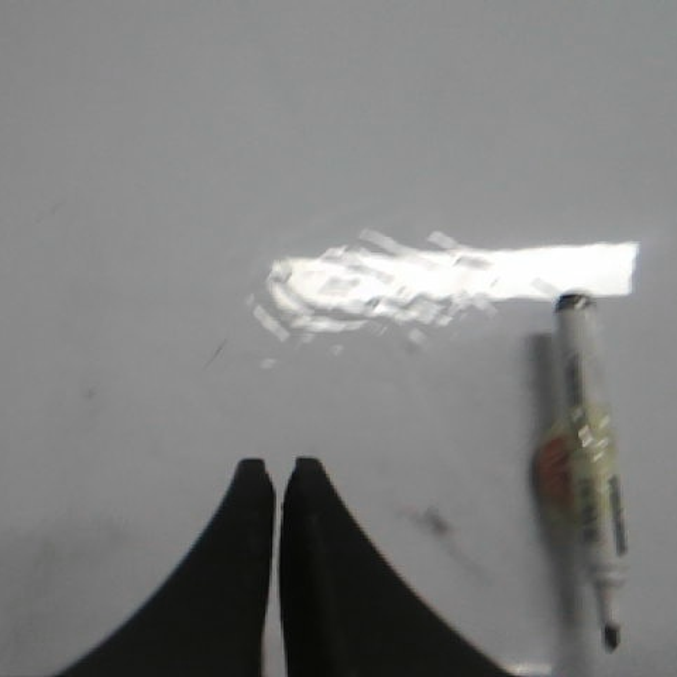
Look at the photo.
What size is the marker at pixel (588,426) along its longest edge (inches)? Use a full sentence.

At full length, the marker at pixel (588,426) measures close to 5.2 inches.

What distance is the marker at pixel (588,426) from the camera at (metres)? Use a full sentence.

From the viewpoint of this photo, the marker at pixel (588,426) is 0.265 metres away.

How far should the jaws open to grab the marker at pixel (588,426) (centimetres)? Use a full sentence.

Side to side, the width of the marker at pixel (588,426) is about 1.7 centimetres.

